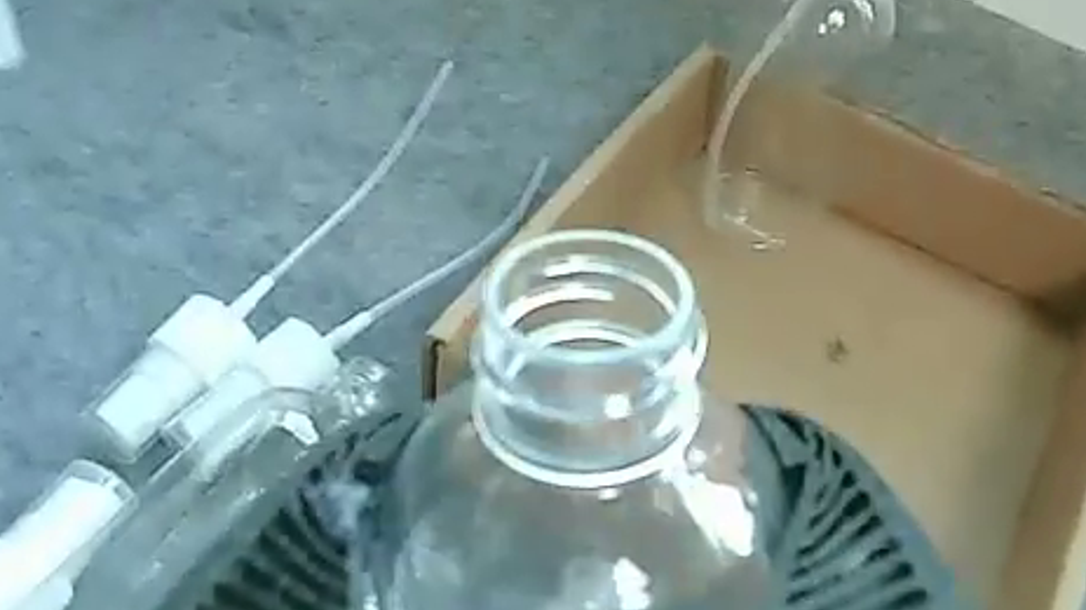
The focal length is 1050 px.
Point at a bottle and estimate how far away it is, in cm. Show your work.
Pixel: (568, 524)
Edge pixels: (376, 509), (777, 509)
Span in pixels = 777 − 376 = 401 px
Real span ≈ 4.0 cm
Depth = focal length × real span ÷ span in pixels = 1050 × 4.0 ÷ 401 = 10.5 cm
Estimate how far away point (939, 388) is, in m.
0.307
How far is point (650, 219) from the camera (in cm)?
33.8
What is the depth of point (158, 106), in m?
0.342
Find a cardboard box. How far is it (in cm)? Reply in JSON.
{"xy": [951, 313], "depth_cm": 32.8}
